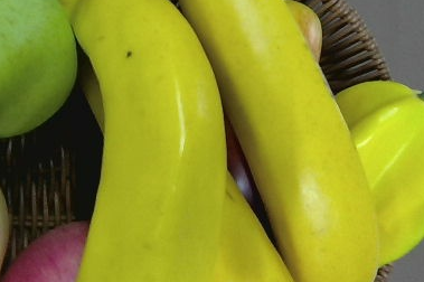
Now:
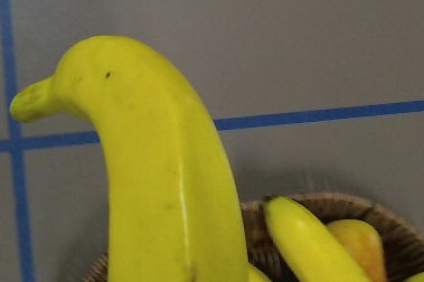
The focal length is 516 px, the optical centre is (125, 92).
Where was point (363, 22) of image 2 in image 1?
out of view
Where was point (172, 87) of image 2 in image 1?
moved
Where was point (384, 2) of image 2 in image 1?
out of view
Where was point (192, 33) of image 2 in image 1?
out of view
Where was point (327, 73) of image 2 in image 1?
out of view
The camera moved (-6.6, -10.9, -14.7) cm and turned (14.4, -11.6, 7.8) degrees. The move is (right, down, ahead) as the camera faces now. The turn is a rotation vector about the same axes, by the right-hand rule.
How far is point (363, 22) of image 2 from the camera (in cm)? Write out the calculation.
In image 1: out of view, so can't triangulate
Depth ≈ 48.4 cm
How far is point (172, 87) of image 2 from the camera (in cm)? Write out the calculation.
In image 1: it moved, so can't triangulate
Depth ≈ 12.4 cm
